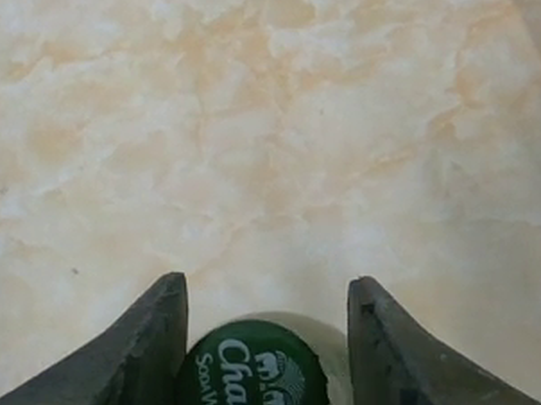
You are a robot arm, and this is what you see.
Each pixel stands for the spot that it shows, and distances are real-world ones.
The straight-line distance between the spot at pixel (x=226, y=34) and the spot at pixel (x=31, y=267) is 152 millimeters.
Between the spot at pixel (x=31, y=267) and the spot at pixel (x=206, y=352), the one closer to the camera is the spot at pixel (x=206, y=352).
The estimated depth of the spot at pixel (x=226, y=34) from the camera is 363 millimeters.
